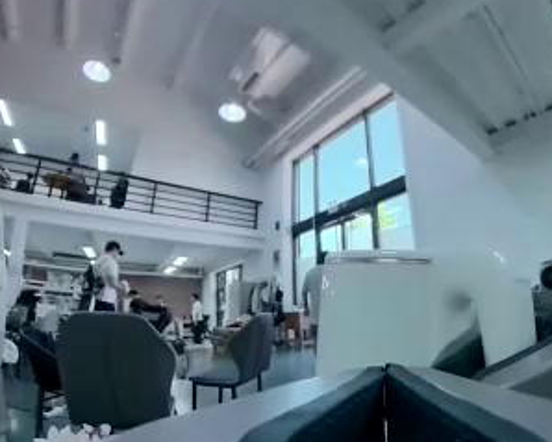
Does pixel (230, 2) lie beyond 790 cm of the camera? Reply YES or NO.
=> NO
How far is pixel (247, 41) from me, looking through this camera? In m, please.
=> Around 4.835 m.
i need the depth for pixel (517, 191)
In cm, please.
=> Looks like 235.9 cm.
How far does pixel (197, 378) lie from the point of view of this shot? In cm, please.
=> Depth: 169.5 cm.
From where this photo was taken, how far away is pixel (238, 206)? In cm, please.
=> I'd say 685.3 cm.
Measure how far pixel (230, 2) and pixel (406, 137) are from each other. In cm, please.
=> Roughly 360.3 cm.
